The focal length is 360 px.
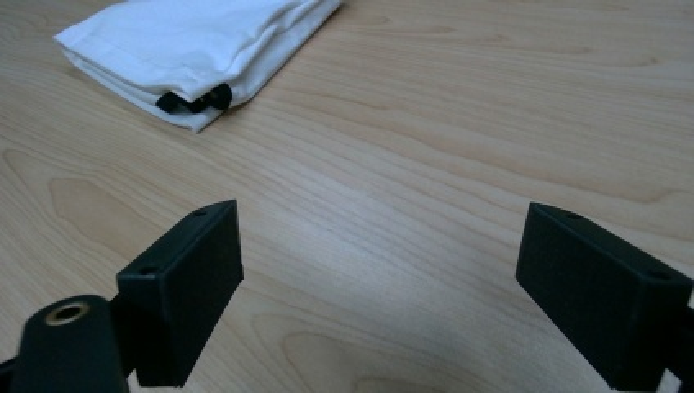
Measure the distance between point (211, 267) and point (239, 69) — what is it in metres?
0.166

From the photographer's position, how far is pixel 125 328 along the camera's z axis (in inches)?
2.52

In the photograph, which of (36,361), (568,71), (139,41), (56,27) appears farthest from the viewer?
(56,27)

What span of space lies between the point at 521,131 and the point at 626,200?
0.054 meters

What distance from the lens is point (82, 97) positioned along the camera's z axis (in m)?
0.255

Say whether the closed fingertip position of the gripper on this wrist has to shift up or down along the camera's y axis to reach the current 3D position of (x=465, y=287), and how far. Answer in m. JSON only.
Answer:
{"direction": "down", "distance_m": 0.027}

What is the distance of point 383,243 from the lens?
0.148 meters

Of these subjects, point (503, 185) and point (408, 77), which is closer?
point (503, 185)

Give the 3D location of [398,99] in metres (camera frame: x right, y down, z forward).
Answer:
(0.030, -0.056, 0.206)

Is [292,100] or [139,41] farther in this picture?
[139,41]

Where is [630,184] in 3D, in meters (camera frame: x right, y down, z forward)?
(0.120, -0.005, 0.149)

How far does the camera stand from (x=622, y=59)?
0.660 feet

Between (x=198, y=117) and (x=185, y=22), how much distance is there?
3.80 inches

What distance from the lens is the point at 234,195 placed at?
176 mm

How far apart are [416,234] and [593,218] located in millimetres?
71

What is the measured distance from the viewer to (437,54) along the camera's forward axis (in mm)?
229

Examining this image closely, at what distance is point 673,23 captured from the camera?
0.215m

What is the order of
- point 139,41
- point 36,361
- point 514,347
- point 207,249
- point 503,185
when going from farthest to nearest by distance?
1. point 139,41
2. point 503,185
3. point 514,347
4. point 207,249
5. point 36,361

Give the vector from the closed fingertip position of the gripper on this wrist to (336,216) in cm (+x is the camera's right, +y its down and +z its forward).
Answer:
(-1.3, 0.3, 4.7)

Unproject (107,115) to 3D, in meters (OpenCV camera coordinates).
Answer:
(-0.160, -0.054, 0.236)

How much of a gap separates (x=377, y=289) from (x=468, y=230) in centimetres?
4.5

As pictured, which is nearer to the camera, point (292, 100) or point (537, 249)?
point (537, 249)

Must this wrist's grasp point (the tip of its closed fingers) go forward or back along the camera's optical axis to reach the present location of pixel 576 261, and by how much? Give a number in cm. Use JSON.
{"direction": "back", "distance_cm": 3.6}

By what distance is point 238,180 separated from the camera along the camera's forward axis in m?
0.182

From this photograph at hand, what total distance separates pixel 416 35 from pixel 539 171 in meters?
0.139

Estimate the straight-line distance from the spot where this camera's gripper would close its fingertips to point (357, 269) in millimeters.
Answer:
38

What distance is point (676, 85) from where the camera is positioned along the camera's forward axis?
0.182m
